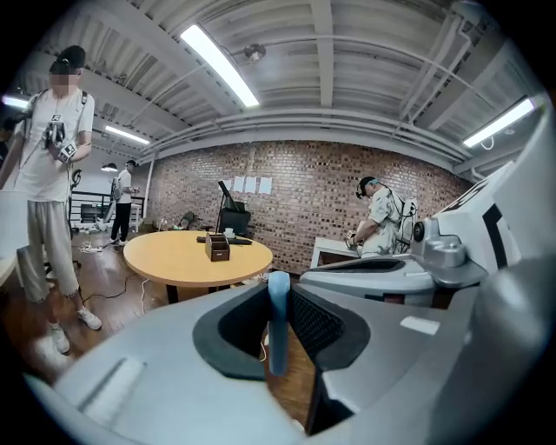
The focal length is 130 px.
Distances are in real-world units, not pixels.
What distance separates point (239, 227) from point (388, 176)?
2.670 metres

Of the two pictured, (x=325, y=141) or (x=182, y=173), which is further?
(x=182, y=173)

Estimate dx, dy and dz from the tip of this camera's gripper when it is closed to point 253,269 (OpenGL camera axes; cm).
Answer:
(-13.4, -19.0, -51.9)

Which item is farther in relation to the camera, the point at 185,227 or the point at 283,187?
the point at 185,227

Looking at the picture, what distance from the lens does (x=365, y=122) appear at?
1.730 m

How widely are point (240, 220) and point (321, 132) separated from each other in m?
2.114

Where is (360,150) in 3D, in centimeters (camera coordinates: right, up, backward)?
(140.2, 121.6, -187.9)

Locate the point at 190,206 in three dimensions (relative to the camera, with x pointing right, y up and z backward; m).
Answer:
(-2.163, 0.374, -2.878)

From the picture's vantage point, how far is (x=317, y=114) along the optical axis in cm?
183.5

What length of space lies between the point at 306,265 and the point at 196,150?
3718 mm

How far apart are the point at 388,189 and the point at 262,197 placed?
6.173 feet

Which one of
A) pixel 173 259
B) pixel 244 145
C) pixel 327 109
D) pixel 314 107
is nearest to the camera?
pixel 173 259

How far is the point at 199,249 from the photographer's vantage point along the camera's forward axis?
76.2cm

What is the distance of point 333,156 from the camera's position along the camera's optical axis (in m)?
1.999

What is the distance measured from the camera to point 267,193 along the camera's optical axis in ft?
7.592

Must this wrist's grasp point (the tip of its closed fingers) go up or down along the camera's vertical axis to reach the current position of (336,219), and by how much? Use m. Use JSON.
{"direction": "up", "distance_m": 0.087}

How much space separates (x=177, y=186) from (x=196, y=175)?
0.819m

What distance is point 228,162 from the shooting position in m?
2.559

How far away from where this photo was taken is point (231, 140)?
2.533 meters

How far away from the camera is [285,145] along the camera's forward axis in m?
2.216

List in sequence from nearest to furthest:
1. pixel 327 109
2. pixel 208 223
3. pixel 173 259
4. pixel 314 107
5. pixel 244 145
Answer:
pixel 173 259
pixel 327 109
pixel 314 107
pixel 244 145
pixel 208 223

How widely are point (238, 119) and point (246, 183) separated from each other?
4.358 ft

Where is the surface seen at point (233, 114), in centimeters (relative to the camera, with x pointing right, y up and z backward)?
(-86.7, 206.7, -203.6)

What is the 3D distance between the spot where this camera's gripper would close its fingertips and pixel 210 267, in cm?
58.9

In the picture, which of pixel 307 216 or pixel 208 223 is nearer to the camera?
pixel 307 216

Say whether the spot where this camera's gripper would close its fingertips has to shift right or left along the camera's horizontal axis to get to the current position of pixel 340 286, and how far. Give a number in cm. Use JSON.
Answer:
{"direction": "right", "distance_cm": 5.1}

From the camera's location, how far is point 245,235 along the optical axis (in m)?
1.769
